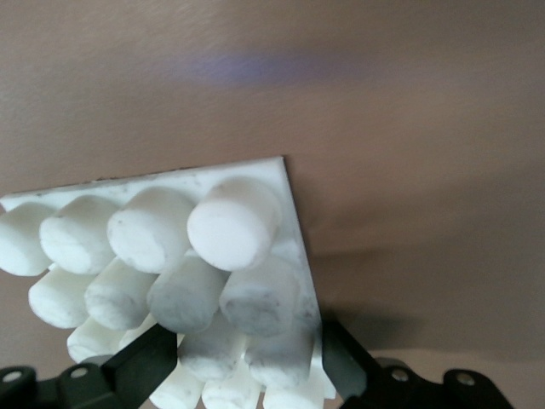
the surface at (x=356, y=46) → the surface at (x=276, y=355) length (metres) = 0.110
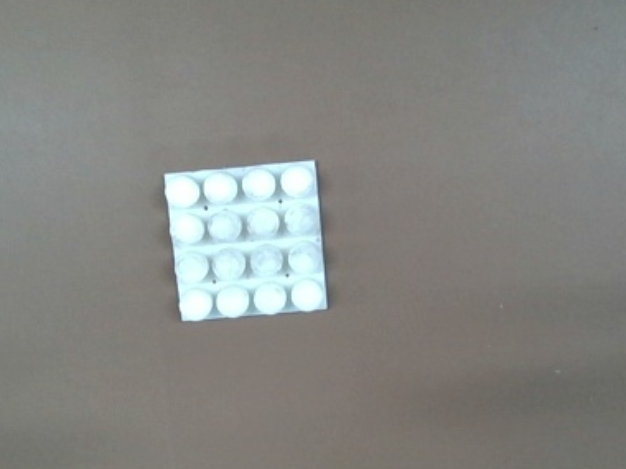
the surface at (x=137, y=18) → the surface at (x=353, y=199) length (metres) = 0.231
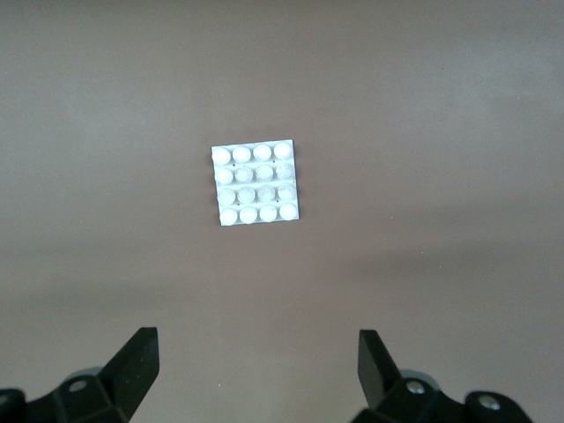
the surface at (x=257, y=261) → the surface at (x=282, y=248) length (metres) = 0.047
